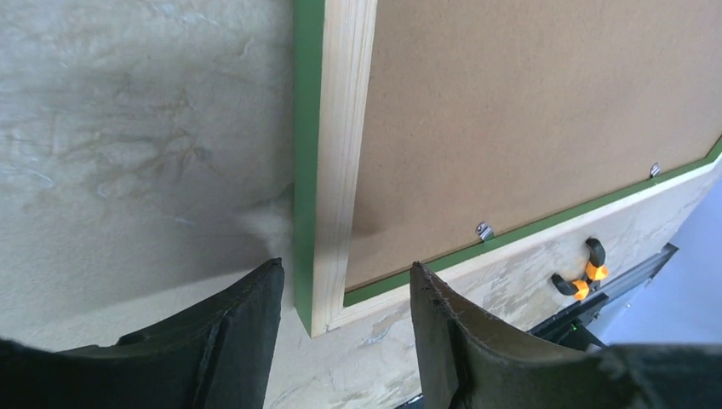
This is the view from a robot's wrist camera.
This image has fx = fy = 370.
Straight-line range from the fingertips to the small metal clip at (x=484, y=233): 108 millimetres.
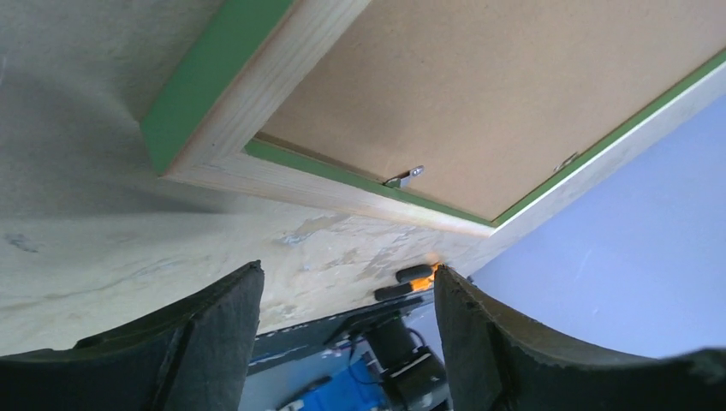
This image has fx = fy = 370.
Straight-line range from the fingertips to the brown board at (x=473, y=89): 89 millimetres.
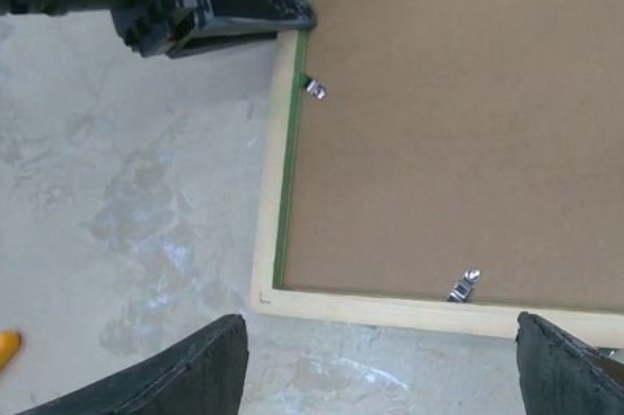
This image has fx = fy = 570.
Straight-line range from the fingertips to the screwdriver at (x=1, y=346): 403 millimetres.
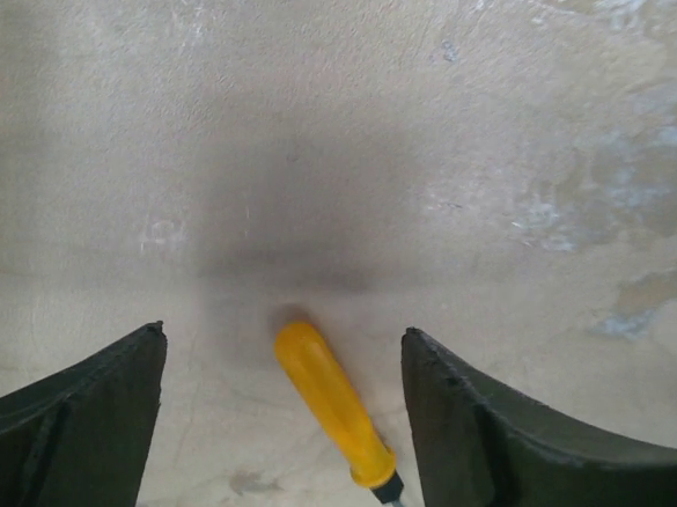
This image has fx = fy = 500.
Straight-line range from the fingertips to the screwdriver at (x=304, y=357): 26 millimetres.
